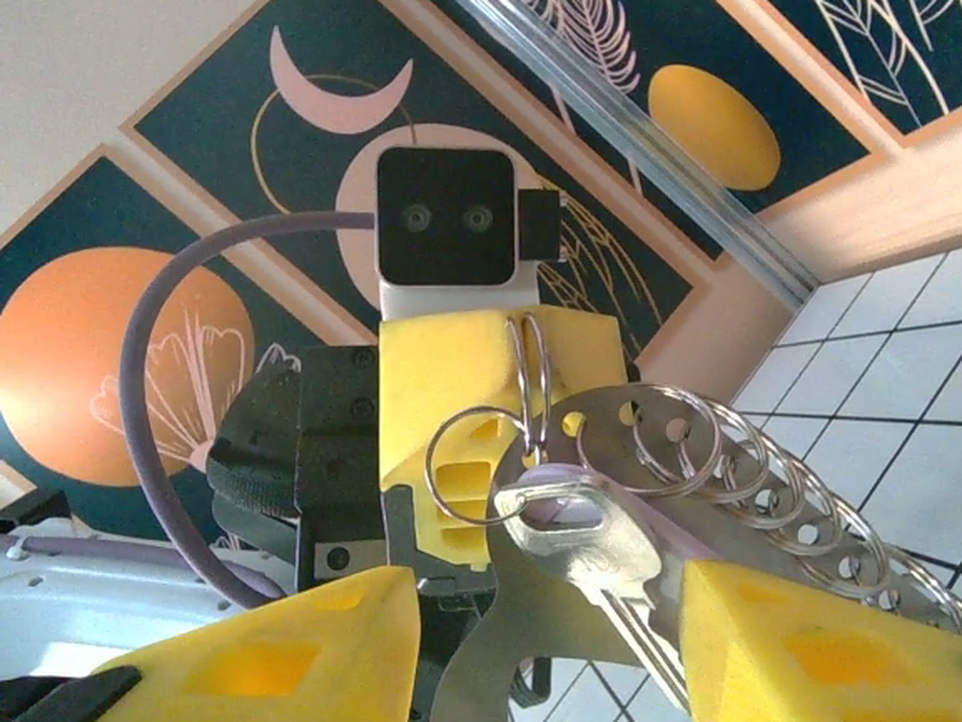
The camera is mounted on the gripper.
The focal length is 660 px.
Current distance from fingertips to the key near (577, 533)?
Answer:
0.020 metres.
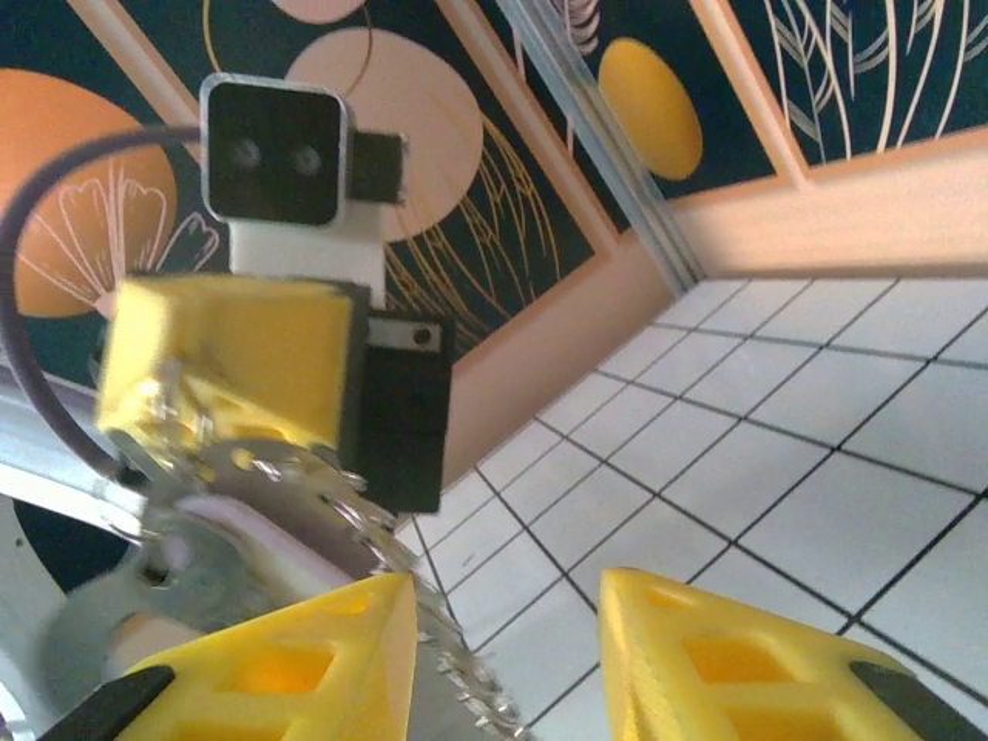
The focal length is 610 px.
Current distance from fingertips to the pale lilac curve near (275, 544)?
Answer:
0.044 metres.
